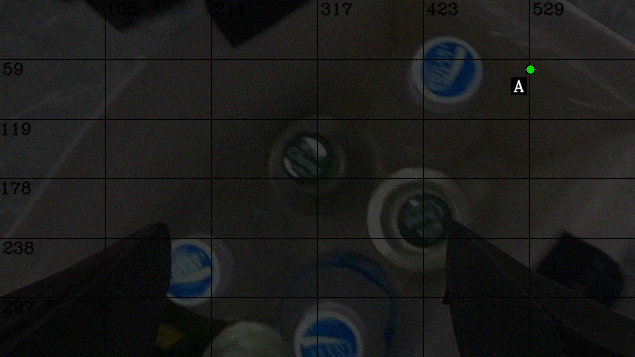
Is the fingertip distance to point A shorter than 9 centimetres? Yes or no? no
